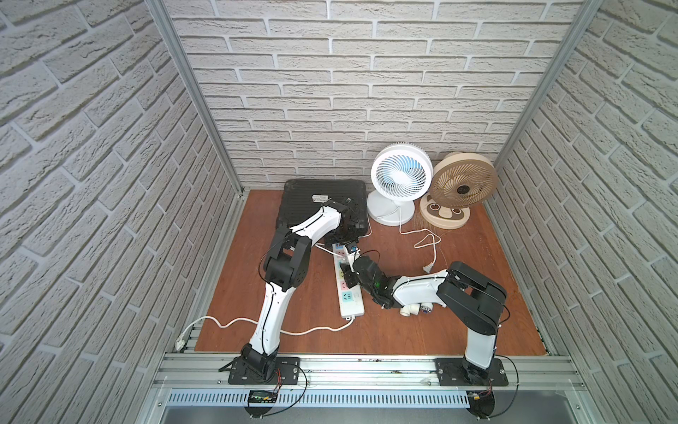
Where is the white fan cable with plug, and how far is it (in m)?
(428, 269), 0.943 m
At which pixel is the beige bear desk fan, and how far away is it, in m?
(461, 182), 0.920 m
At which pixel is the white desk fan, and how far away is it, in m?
(400, 178), 0.938 m
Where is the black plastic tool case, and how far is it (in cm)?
(300, 198), 108.8 cm
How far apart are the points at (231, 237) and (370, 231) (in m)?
0.585
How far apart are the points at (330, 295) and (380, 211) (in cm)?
40.8
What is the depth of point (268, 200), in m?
1.198
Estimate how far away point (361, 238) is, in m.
1.062
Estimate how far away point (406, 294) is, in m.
0.639
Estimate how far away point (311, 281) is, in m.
0.940
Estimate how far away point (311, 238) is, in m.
0.619
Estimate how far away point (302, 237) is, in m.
0.608
